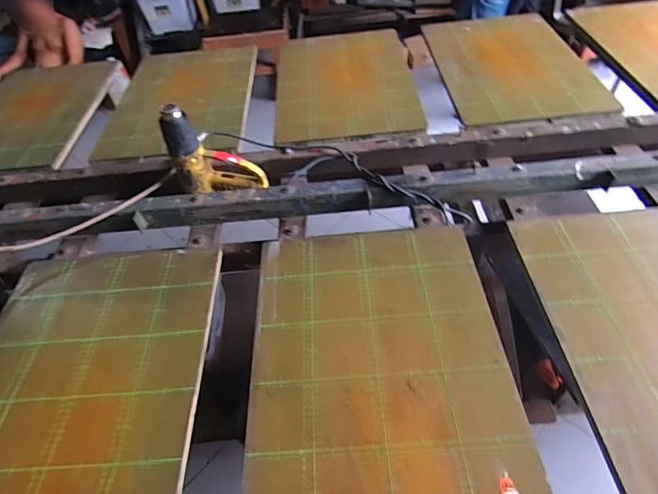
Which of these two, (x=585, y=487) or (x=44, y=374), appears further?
(x=585, y=487)

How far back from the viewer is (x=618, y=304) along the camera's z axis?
671mm

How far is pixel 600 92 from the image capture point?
3.403 ft

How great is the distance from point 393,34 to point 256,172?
77.3cm

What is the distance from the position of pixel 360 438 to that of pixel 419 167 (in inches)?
23.20

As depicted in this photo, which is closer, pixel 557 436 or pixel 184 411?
pixel 184 411

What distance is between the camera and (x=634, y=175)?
2.803ft

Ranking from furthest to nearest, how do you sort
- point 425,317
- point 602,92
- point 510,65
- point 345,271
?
1. point 510,65
2. point 602,92
3. point 345,271
4. point 425,317

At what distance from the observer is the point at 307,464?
0.56 metres

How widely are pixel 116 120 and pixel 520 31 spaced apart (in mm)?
1167

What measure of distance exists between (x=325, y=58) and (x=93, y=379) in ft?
3.42

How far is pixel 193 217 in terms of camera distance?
86.1cm

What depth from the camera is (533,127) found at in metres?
0.89

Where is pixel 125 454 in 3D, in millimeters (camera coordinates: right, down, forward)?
(-291, 298, 586)

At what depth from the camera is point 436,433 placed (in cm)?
57.1

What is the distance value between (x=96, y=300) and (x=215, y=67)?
82.6 cm

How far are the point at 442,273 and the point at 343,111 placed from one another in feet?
1.89

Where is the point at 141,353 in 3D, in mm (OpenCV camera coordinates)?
(-309, 176, 677)

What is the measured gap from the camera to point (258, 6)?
2.56 m

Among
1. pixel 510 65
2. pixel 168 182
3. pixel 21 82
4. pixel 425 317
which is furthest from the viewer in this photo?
pixel 21 82

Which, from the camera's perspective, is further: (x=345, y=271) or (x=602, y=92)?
(x=602, y=92)

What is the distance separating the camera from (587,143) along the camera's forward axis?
921 mm

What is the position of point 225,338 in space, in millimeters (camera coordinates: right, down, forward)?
(-341, 301, 1345)
